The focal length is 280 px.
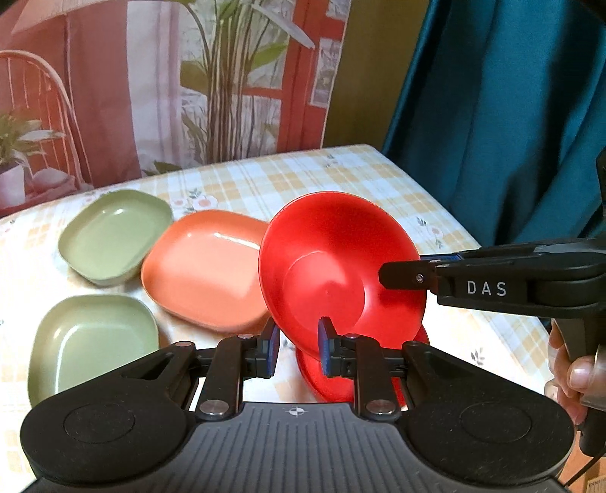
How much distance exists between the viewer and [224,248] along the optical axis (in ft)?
1.082

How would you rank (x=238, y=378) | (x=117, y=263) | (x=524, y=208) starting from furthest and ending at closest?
(x=524, y=208) > (x=117, y=263) > (x=238, y=378)

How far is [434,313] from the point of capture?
312 mm

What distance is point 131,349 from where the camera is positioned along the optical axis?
228mm

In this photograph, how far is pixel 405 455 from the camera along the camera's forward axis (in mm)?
42

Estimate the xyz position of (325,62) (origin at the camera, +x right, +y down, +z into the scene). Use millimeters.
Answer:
(55, -377, 460)

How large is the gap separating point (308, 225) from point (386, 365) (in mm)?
132

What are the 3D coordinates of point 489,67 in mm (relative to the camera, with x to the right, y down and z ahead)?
(278, -272, 268)

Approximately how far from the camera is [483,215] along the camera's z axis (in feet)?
1.322

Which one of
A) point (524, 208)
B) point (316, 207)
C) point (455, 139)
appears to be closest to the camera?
point (316, 207)

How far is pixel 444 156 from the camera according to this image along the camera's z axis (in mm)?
464

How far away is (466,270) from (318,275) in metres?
0.114

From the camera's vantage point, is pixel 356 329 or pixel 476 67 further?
pixel 476 67

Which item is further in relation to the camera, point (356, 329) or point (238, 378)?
point (356, 329)

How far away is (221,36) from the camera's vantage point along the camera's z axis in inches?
14.05

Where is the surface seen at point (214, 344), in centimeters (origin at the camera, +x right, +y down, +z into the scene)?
(-8.0, 8.6, 25.6)

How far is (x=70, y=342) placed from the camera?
21.1 centimetres

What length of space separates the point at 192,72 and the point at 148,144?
162 mm

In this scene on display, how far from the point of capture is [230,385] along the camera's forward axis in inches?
2.73

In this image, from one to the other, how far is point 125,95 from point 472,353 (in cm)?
65.2

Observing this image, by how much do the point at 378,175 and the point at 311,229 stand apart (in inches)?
14.60

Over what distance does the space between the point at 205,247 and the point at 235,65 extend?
13.14 inches

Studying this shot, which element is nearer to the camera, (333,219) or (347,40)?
(333,219)
